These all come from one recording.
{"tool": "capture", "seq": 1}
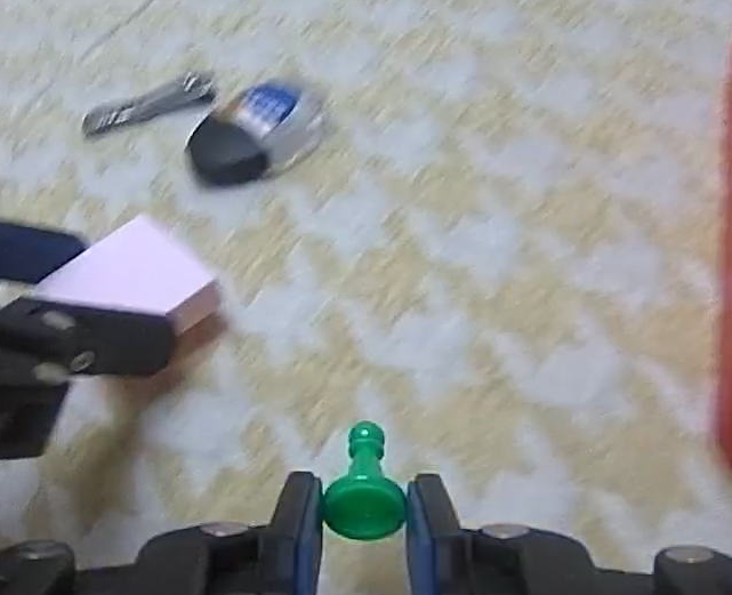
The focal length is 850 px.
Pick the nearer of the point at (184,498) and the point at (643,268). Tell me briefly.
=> The point at (184,498), it seems.
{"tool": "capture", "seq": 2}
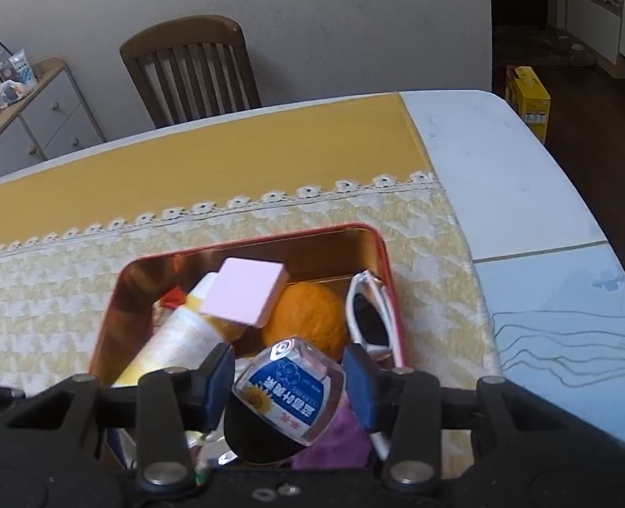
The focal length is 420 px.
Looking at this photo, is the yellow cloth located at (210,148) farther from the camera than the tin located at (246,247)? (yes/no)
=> yes
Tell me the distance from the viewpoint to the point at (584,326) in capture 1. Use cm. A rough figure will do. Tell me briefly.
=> Close to 24 cm.
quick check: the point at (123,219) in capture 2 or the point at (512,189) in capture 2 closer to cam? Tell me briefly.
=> Closer: the point at (512,189) in capture 2
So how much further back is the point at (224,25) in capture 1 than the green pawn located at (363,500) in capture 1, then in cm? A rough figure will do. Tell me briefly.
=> Approximately 24 cm.
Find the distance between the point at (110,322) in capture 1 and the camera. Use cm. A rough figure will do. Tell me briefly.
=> It's roughly 20 cm from the lens.
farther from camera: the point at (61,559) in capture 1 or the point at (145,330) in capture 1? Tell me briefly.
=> Probably the point at (145,330) in capture 1.
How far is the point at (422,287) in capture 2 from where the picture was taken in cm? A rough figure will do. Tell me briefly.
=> Somewhere near 30 cm.
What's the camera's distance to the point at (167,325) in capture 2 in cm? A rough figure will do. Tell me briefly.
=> Looks like 25 cm.
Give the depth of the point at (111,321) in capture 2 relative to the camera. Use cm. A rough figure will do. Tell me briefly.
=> 25 cm, roughly.
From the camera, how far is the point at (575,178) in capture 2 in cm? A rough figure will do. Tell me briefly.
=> Estimated at 136 cm.
